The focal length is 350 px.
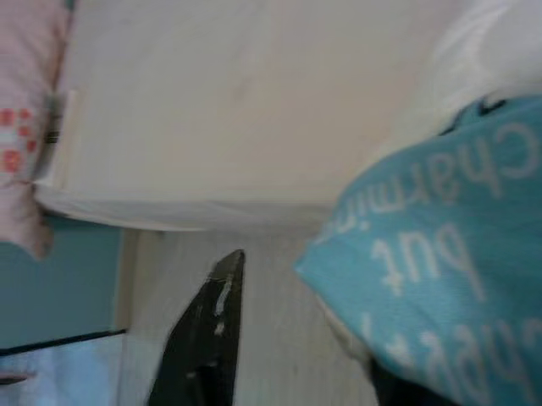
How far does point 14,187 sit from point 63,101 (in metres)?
0.215

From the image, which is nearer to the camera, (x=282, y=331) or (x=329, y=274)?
(x=329, y=274)

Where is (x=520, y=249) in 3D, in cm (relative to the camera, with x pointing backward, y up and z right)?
(-6.4, -0.8, 4.5)

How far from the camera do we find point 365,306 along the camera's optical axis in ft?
0.234

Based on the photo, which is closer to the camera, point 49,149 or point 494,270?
point 494,270

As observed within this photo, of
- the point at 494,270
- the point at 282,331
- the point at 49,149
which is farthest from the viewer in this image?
the point at 282,331

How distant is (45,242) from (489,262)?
100.1 centimetres

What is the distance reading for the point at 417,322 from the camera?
6.5 cm

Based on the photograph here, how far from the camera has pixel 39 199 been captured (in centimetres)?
79.1

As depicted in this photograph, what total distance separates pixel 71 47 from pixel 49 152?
0.244m

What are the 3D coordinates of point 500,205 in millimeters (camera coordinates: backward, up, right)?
(-68, -1, 44)

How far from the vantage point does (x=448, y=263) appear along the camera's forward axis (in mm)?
66

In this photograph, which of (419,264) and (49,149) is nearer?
(419,264)

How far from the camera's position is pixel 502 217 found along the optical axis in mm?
67

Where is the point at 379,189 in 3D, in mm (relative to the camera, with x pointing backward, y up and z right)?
(-82, 3, 24)

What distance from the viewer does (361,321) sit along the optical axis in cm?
7.1

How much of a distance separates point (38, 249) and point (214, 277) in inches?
36.99

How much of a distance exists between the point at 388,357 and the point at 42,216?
3.115 feet

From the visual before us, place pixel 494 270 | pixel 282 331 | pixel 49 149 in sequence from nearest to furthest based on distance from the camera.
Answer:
pixel 494 270, pixel 49 149, pixel 282 331

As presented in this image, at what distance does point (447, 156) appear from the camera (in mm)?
77

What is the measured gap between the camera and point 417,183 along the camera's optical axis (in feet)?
0.254

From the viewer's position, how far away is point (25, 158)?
756 millimetres

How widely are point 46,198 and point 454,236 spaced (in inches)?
33.80
